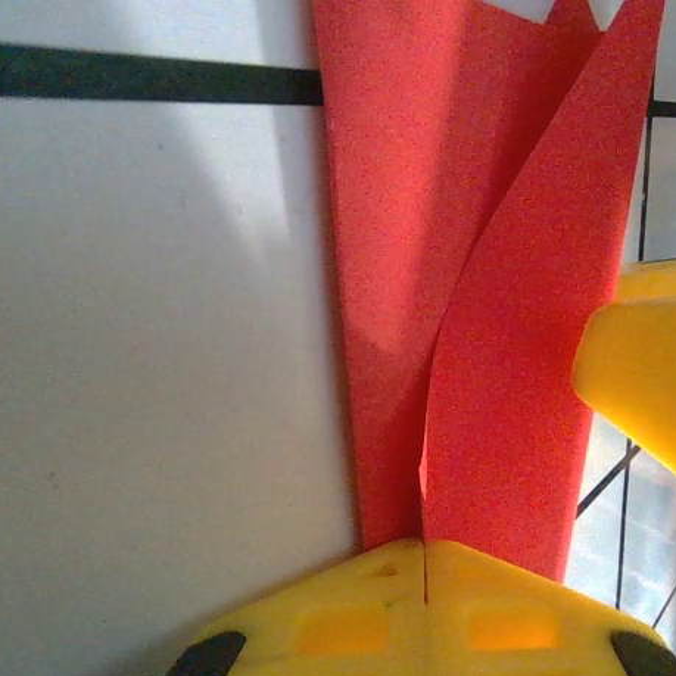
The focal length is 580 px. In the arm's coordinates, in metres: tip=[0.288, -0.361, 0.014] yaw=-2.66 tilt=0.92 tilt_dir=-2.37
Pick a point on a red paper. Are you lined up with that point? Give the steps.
Red paper: pixel (444, 293)
Going straight down, the gripper lands at: (394, 558)
Gap right in the image: about 0.006 m
Gap up in the image: about 0.044 m
Image right, in the arm's axes = (cos(yaw), sin(yaw)) = (cos(-2.66), sin(-2.66)) = (-0.886, -0.463)
Image up, in the arm's axes = (-sin(yaw), cos(yaw)) = (0.463, -0.886)
Move = gap right * image right + gap up * image up = 0.006 * (-0.886, -0.463) + 0.044 * (0.463, -0.886) = (0.015, -0.042) m
Goal = tip + move = (0.288, -0.361) + (0.015, -0.042) = (0.303, -0.403) m
Distance to move = sqrt(0.015^2 + (-0.042)^2) = 0.045 m
Lined up (within 0.02 m)? 0.045 >= 0.02, so no
